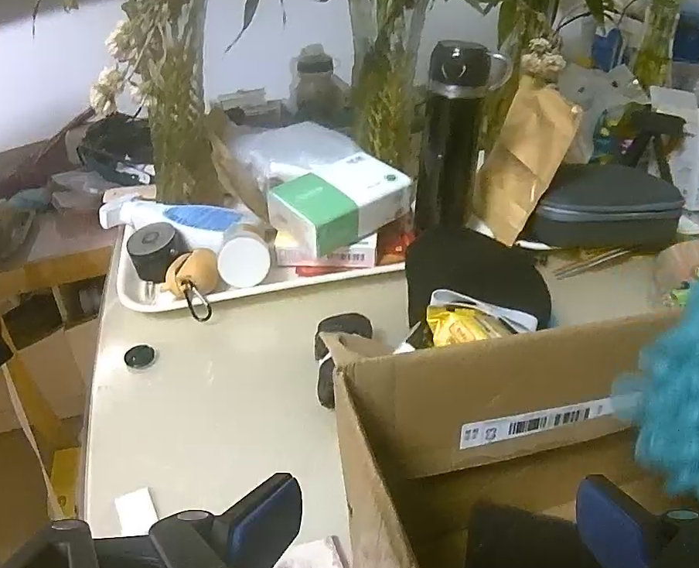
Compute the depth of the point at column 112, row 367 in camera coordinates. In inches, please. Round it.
Somewhere near 20 inches.
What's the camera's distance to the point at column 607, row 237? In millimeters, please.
The camera is 603 millimeters from the point at column 607, row 237.
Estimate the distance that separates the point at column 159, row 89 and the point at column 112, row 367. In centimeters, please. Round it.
The distance is about 32 centimeters.
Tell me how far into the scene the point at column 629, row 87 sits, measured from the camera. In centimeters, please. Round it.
77 centimeters.
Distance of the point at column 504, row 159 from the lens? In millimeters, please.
It's 656 millimeters away.
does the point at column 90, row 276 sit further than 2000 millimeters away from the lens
nope
